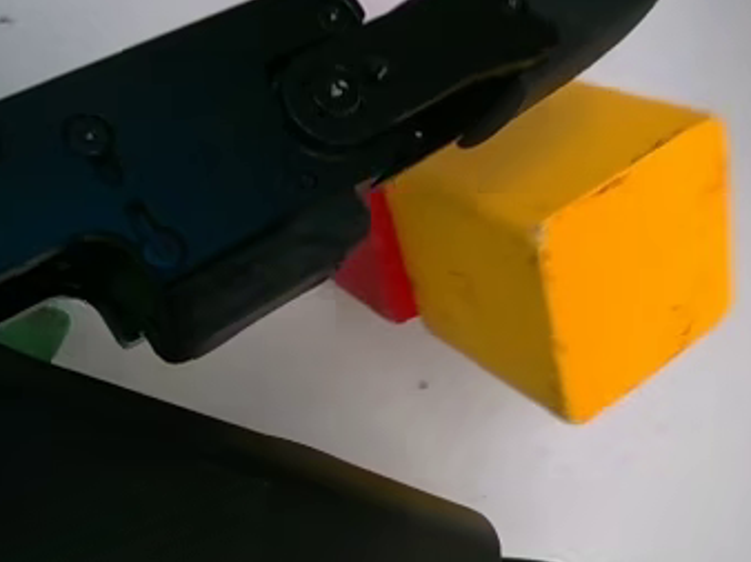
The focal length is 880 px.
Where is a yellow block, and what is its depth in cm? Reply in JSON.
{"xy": [563, 243], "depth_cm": 14.7}
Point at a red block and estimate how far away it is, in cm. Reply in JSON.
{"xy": [374, 272], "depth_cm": 19.5}
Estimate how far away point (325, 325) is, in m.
0.249
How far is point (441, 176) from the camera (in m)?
0.163
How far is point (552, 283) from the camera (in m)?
0.149
